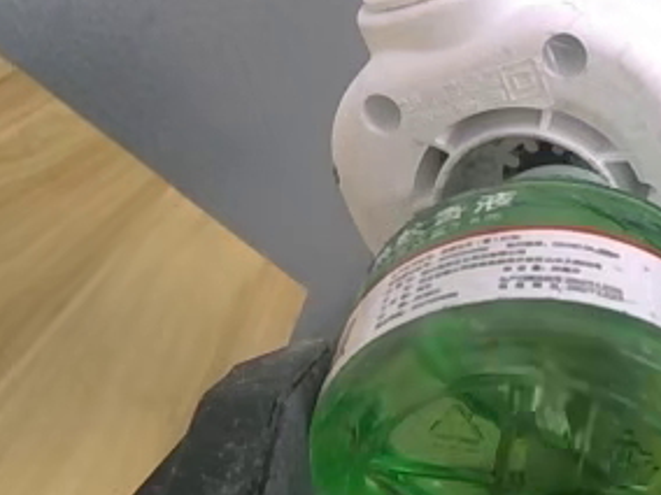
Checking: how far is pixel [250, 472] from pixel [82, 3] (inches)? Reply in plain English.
Measured point to point, pixel [250, 472] and pixel [82, 3] are 28 in apart.
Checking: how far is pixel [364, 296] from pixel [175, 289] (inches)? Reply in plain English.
Measured point to point, pixel [364, 296] and pixel [175, 289] are 16 in apart.
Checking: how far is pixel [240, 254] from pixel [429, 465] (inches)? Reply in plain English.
Measured point to point, pixel [240, 254] and pixel [429, 465] are 19 in apart.
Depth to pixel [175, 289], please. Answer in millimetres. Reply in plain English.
The z-distance from the camera to pixel [175, 289] is 487 mm.
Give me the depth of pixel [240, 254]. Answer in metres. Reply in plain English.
Pixel [240, 254] has a depth from the camera of 0.56 m.
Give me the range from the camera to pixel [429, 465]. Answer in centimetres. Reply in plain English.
Pixel [429, 465] sits 9 cm from the camera.
